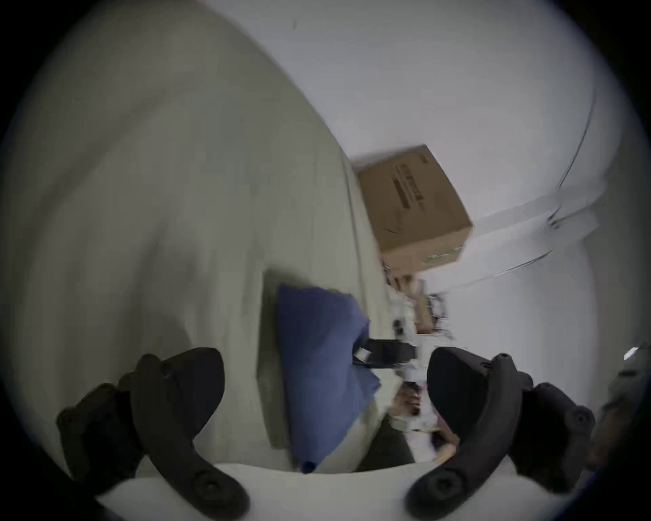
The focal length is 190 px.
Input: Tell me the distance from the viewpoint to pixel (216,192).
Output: 12.5 cm.
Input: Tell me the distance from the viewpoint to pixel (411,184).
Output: 91.1 cm.
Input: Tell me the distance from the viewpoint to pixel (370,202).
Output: 99.7 cm.
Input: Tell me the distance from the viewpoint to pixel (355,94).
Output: 66.0 cm.
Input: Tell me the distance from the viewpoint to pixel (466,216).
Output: 73.5 cm.
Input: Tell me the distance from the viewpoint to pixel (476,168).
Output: 112.1 cm.
